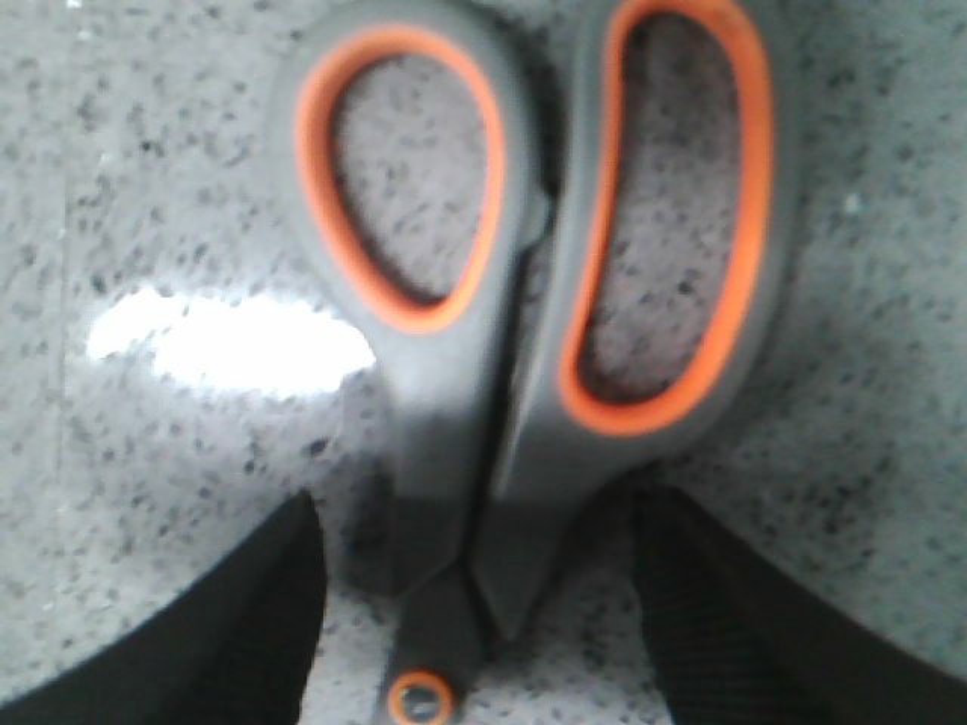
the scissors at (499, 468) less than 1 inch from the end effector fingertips yes
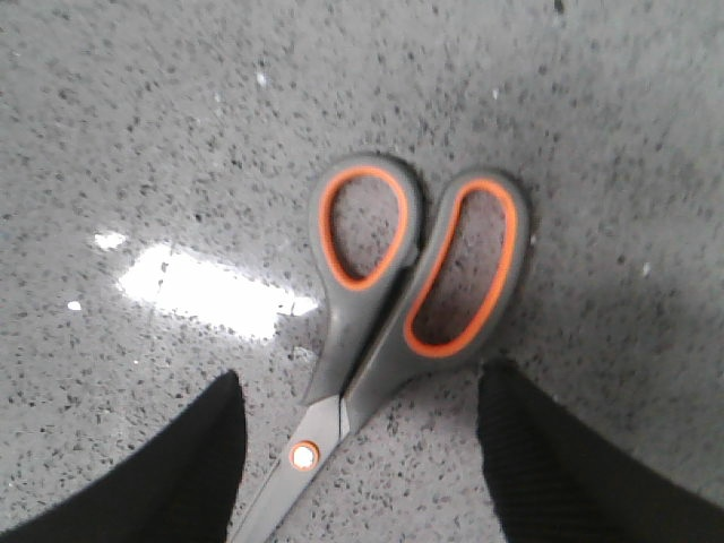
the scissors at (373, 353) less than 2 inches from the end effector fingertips no
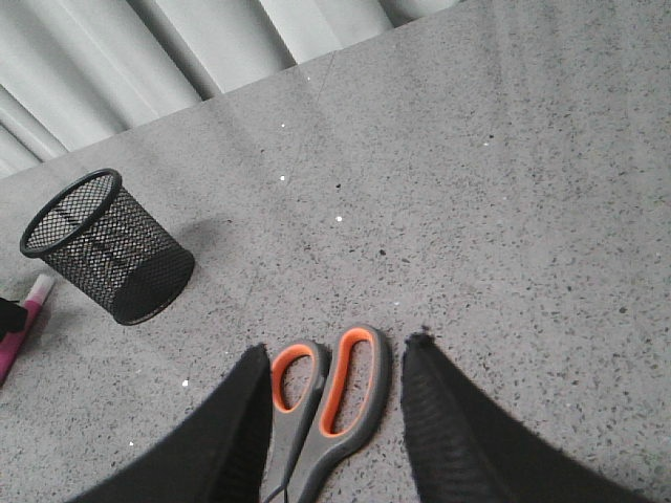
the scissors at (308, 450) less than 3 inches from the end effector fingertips no
